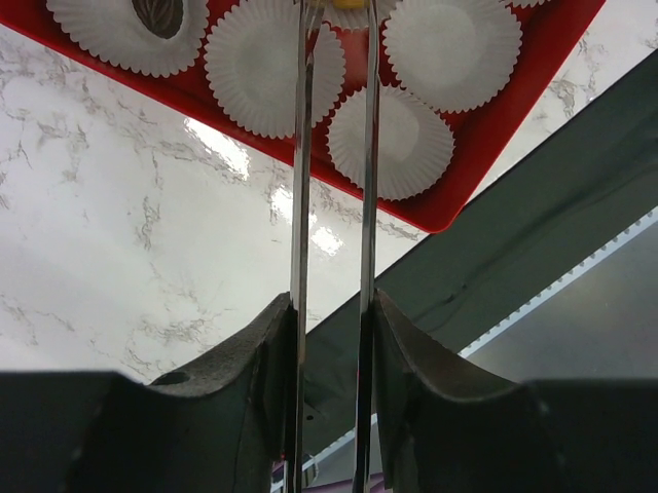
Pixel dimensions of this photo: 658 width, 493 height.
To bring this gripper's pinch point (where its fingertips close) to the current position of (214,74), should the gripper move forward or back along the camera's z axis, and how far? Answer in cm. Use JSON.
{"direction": "forward", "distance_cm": 6.7}

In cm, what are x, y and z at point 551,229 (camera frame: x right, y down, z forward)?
(17.5, -1.5, 32.3)

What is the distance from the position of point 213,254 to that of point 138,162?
0.080m

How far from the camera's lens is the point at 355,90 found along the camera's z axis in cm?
23.3

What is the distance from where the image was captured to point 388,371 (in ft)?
0.329

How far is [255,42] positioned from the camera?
0.219m

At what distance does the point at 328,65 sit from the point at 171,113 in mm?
104

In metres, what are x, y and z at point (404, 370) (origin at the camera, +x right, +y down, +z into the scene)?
(0.014, 0.024, 0.080)

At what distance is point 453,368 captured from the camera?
0.264 ft

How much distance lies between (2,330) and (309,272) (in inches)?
9.37

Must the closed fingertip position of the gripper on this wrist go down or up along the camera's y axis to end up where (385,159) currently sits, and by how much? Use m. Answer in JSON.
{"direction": "up", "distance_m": 0.075}

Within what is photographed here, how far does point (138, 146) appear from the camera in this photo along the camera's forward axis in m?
0.257

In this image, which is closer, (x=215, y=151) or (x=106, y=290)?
(x=215, y=151)

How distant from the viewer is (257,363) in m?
0.083

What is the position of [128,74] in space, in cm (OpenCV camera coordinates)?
(-10.5, -8.8, 20.1)

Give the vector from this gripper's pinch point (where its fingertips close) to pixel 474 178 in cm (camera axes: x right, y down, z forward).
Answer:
(8.3, -6.0, 8.5)

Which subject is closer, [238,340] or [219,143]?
[238,340]

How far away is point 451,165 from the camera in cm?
25.8

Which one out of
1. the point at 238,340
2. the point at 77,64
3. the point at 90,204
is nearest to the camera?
the point at 238,340

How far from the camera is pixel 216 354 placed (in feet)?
0.288

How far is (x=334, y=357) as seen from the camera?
0.356m

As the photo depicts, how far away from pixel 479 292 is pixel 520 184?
0.314 feet

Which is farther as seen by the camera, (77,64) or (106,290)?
(106,290)

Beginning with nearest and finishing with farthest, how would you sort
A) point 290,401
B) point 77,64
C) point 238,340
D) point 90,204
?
point 238,340 < point 290,401 < point 77,64 < point 90,204

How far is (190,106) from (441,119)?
144mm

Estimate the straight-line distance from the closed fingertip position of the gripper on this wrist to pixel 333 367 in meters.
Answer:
0.228

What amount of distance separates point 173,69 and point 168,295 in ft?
0.549
